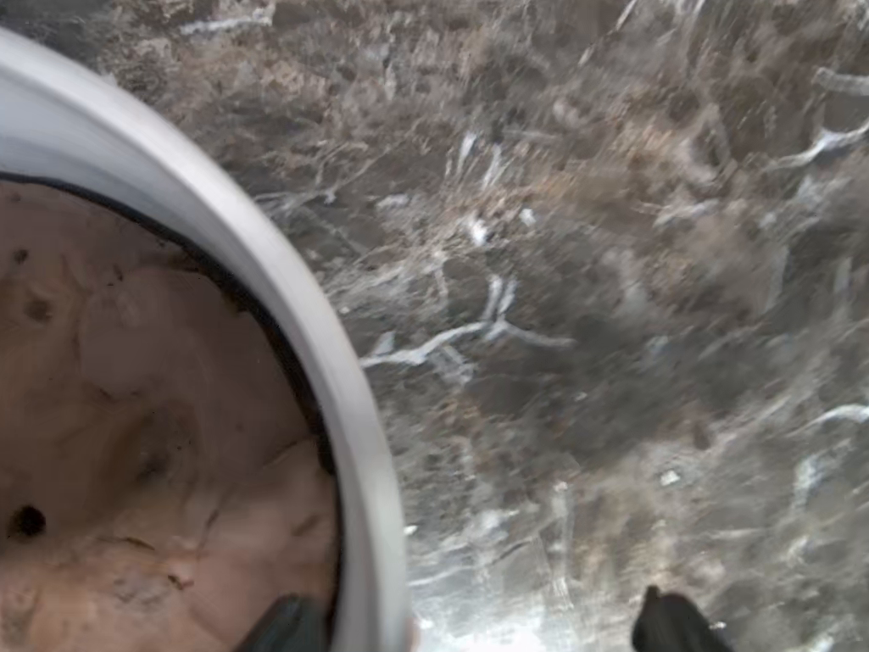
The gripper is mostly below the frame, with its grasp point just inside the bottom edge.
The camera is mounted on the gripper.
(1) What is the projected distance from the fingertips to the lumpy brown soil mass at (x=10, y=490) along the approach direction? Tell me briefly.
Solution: Roughly 0.038 m ahead of the tips.
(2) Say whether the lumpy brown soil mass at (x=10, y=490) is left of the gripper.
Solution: Yes.
